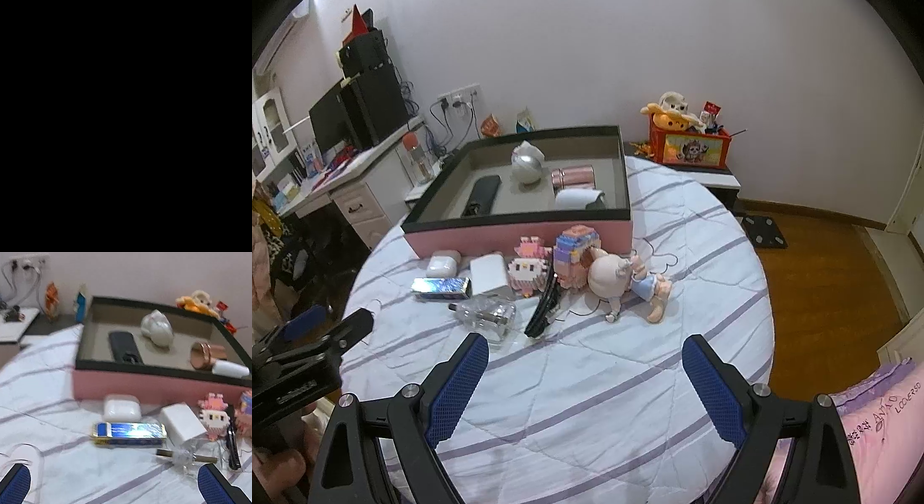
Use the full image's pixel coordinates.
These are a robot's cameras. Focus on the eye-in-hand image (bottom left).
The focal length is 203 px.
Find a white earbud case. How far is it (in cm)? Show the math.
Location: (121, 408)
Edge pixels: (103, 408), (140, 408)
Apparent size = 140 - 103 = 37 px
Real size: about 4.4 cm
Distance = focal length * real size / apparent size = 203 * 4.4 / 37 = 24.1 cm
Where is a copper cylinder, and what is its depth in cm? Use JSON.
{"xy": [203, 353], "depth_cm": 29.5}
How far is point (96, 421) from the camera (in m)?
0.24
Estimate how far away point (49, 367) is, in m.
0.29
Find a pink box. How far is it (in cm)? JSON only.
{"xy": [150, 388], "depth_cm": 24.4}
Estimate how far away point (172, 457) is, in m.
0.20
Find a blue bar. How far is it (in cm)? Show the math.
Location: (129, 433)
Edge pixels: (93, 433), (166, 434)
Apparent size = sqrt((166 - 93)^2 + (434 - 433)^2) = 73 px
Real size: about 8.1 cm
Distance = focal length * real size / apparent size = 203 * 8.1 / 73 = 22.5 cm
